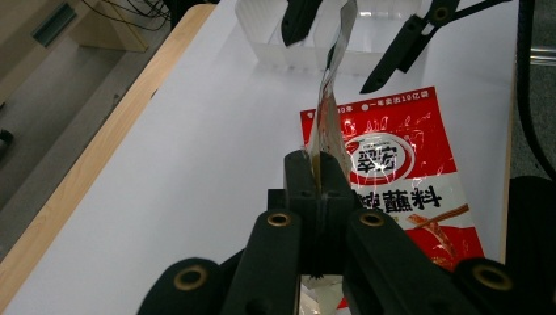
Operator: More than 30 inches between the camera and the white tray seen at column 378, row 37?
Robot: no
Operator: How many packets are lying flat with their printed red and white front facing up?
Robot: There is one packet lying flat like that.
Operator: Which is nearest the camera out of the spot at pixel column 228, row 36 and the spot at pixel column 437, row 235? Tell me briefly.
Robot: the spot at pixel column 437, row 235
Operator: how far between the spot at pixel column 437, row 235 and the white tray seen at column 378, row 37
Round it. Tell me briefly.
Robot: My estimate is 12 inches.
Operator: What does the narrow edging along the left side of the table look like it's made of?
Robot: It looks like it's made of light-coloured wood.
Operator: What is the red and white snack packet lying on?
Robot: The white tabletop.
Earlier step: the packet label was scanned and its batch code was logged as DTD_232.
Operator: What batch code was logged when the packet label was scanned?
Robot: DTD_232
